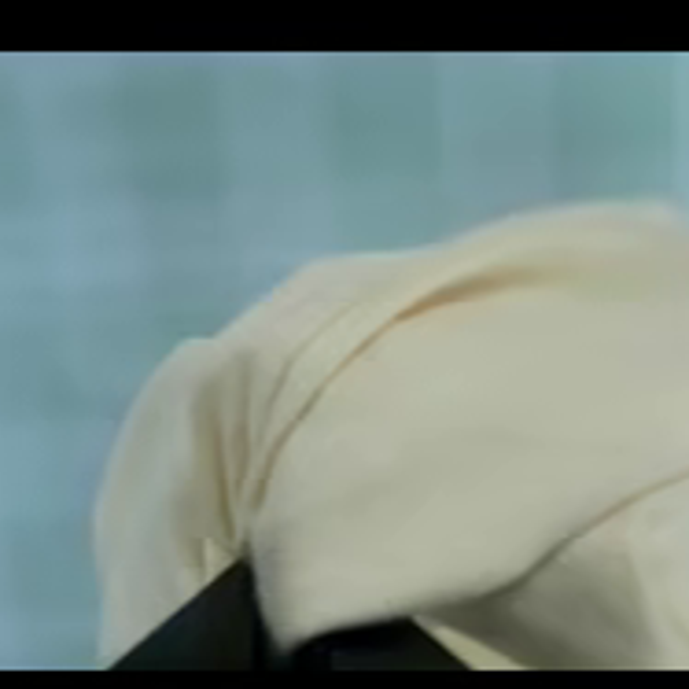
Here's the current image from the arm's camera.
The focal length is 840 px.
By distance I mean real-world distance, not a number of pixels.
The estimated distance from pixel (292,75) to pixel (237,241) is 3 inches.
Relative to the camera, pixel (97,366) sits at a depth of 14 inches.
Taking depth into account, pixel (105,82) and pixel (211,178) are 2 inches apart.
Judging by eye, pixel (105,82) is 13 inches from the camera.
